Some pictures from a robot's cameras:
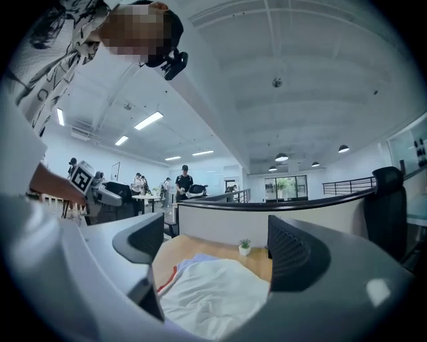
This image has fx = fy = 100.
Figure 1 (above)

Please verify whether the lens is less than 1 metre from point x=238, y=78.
No
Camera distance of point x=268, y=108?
Around 2.73 metres.
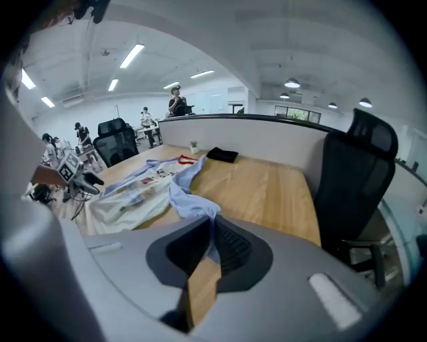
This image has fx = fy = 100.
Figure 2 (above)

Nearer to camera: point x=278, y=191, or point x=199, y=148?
Point x=278, y=191 is nearer the lens.
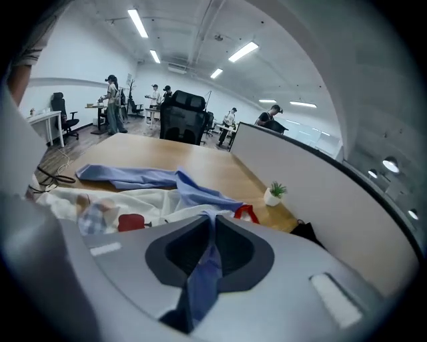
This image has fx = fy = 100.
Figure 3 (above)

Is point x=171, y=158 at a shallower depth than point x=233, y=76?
Yes
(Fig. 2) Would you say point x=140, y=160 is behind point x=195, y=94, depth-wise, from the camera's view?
No
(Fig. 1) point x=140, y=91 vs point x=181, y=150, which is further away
Point x=181, y=150, I'd say.
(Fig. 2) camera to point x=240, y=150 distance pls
Its depth is about 0.65 metres.
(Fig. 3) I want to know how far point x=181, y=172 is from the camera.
Looks like 0.26 metres.
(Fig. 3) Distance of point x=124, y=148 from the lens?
0.35 metres.
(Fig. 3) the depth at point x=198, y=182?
0.33 metres or so.
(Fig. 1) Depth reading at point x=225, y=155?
Close to 5.53 metres.
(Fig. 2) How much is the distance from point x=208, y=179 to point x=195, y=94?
About 6.05 metres apart.
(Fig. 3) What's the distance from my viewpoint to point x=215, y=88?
The depth is 4.54 metres.
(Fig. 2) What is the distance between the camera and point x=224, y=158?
Close to 0.60 metres.
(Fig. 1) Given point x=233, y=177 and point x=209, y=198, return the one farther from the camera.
Point x=233, y=177 is further.
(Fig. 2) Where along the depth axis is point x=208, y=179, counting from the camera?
That's 0.45 metres.
